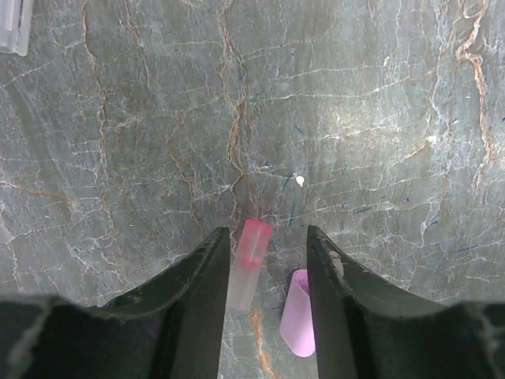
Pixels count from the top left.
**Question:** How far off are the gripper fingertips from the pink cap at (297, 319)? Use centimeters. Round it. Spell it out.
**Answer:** five centimetres

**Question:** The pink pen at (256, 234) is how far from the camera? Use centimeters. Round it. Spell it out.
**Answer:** sixteen centimetres

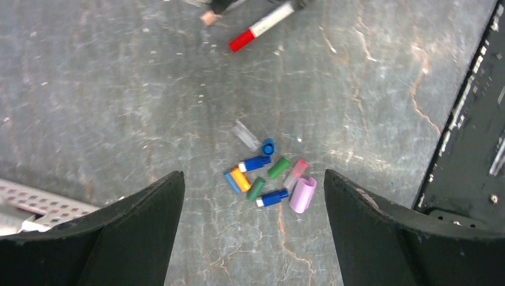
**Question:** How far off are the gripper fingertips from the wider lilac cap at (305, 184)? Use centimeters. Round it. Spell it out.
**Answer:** seventeen centimetres

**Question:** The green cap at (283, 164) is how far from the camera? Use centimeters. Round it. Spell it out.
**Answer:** thirty-two centimetres

